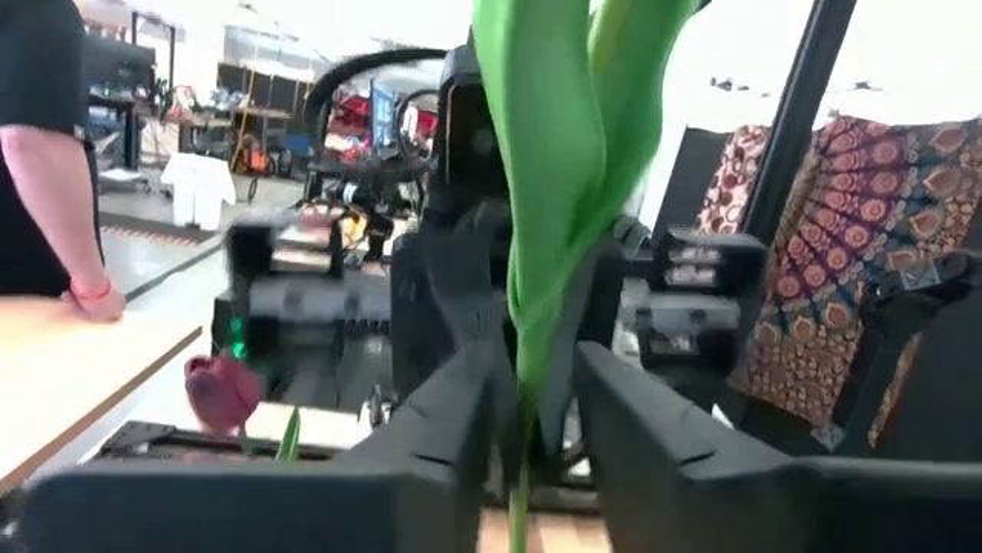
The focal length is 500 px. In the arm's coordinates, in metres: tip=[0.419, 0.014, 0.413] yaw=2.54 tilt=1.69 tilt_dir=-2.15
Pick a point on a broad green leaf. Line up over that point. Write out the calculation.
Broad green leaf: pixel (547, 183)
Spot straight below the gripper: (534, 392)
Error right in the image ≈ -0.009 m (measured parallel to the ground, though from here the point appears right of the landing spot)
Error up in the image ≈ -0.019 m (measured parallel to the ground, though from here the point appears above the landing spot)
Image right, in the arm's axes = (cos(yaw), sin(yaw)) = (cos(2.54), sin(2.54)) = (-0.824, 0.566)
Image up, in the arm's axes = (-sin(yaw), cos(yaw)) = (-0.566, -0.824)
Move = error right × image right + error up × image up = -0.009 × (-0.824, 0.566) + (-0.019) × (-0.566, -0.824) = (0.018, 0.011) m
Goal = tip + move = (0.419, 0.014) + (0.018, 0.011) = (0.437, 0.025) m
Length of the move = √(0.018² + 0.011²) = 0.021 m
Lined up to begin with (within 0.02 m)? 0.021 ≥ 0.02, so no
